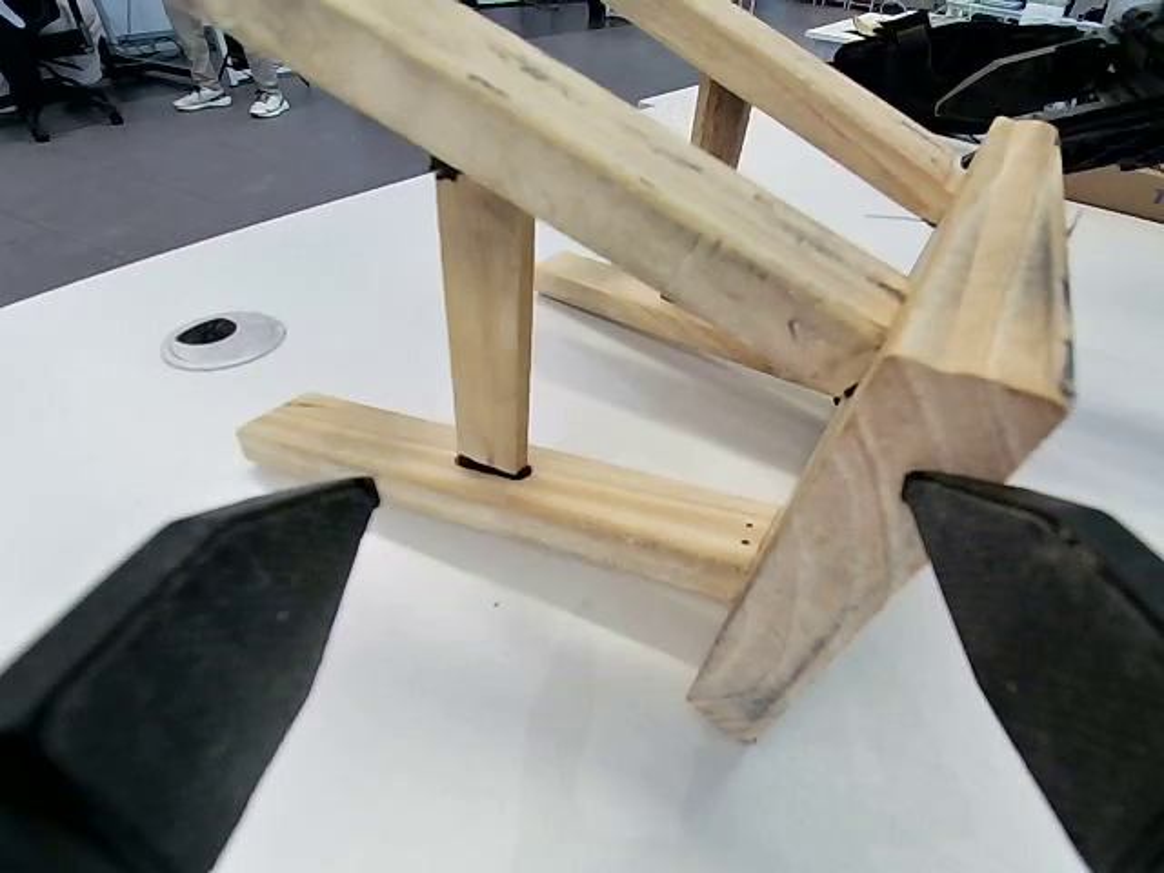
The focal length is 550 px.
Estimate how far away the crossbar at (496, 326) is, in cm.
19.2
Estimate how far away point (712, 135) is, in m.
0.290
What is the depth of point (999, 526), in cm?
7.3
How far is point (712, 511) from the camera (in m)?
0.210
